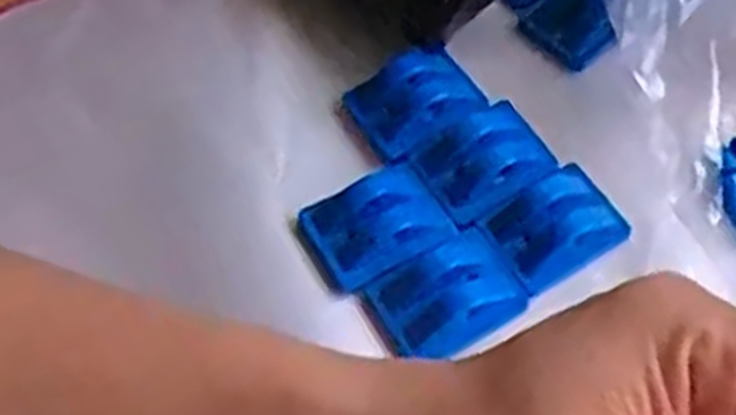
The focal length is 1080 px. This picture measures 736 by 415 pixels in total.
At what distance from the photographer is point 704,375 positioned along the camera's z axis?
0.235 m

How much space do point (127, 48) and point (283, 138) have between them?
68 mm

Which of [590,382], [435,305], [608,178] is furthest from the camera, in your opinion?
[608,178]

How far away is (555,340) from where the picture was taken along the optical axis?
9.70 inches

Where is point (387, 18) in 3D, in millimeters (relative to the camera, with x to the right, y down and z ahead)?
(7, -73, 414)

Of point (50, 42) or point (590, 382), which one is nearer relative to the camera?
point (590, 382)

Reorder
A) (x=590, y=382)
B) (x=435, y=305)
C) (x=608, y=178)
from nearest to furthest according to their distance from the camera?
(x=590, y=382), (x=435, y=305), (x=608, y=178)

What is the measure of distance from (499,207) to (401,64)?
0.067m

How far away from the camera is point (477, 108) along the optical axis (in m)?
0.379

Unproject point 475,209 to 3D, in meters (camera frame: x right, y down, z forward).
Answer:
(0.036, 0.001, 0.359)

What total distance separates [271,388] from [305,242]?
4.06 inches

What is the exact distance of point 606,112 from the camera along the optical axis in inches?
15.55

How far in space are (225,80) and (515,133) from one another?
0.352 feet

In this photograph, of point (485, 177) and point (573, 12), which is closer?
point (485, 177)

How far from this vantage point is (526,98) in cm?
40.5

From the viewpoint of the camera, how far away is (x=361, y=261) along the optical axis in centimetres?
35.7

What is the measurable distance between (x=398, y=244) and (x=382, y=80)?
6.7 cm

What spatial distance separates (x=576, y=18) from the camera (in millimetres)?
401

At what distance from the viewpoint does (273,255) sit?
0.368m

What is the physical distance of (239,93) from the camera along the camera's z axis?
0.396 m

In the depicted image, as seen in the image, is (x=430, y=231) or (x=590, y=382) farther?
(x=430, y=231)

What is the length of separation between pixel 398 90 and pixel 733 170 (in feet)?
0.399

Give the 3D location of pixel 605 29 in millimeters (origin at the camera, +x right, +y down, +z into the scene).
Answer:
(89, -67, 397)
